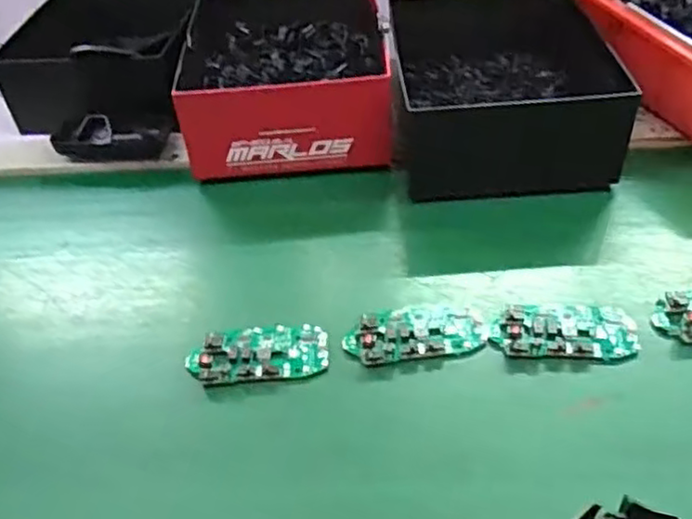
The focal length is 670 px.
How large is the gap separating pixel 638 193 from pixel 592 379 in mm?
218

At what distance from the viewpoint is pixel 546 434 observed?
1.376 ft

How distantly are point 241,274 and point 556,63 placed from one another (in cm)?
39.9

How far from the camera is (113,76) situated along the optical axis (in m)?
0.64

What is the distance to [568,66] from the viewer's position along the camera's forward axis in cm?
70.0

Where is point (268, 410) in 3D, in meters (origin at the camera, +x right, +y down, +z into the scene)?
(-0.052, 0.102, 0.452)

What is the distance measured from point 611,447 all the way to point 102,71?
21.30 inches

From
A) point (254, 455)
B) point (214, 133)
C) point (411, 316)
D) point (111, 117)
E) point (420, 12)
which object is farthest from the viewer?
point (420, 12)

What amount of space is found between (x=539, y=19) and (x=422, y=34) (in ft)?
0.41

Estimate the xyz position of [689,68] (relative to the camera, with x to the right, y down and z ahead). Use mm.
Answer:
(286, -159, 558)

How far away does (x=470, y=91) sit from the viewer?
2.277 feet

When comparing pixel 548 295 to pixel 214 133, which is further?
pixel 214 133

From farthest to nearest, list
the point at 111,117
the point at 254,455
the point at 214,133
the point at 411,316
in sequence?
the point at 111,117 > the point at 214,133 > the point at 411,316 > the point at 254,455

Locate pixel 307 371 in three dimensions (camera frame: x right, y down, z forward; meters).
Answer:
(-0.027, 0.077, 0.461)

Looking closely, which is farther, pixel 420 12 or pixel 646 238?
pixel 420 12

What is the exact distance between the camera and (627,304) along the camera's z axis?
19.06 inches

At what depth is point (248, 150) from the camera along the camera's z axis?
59.7cm

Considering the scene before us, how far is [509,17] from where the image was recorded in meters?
0.72

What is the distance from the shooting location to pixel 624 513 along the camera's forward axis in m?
0.29

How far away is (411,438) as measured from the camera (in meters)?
0.43

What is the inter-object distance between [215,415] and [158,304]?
0.369ft

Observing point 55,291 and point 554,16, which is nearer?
point 55,291

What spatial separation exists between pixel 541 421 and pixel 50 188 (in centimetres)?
49.6
